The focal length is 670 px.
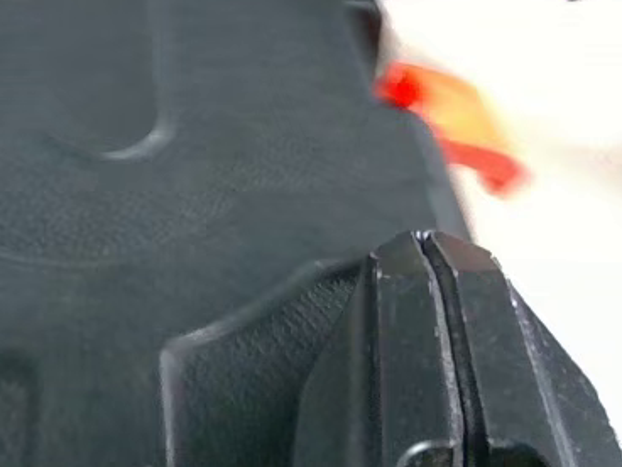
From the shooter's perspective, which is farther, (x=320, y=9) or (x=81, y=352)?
(x=320, y=9)

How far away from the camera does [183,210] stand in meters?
0.10

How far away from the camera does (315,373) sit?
0.07 m

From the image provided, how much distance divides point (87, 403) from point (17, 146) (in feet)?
0.14

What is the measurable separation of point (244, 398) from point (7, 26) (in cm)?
7.5

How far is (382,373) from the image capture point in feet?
0.21

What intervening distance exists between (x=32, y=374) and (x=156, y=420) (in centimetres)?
1.6

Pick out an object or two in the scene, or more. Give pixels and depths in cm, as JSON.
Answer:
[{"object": "lid", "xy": [83, 153], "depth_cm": 10.2}]

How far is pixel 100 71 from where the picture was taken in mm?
112

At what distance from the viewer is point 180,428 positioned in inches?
3.23

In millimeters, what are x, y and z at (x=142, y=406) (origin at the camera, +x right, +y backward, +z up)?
(-20, -82, -21)

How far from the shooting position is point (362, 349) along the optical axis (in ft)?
0.22

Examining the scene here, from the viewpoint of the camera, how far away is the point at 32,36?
0.372 ft

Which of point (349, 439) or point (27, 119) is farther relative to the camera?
point (27, 119)

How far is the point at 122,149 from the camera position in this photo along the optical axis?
105mm

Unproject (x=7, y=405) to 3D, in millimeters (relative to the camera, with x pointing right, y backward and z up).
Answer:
(-35, -81, -20)

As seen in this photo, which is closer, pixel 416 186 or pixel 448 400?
pixel 448 400
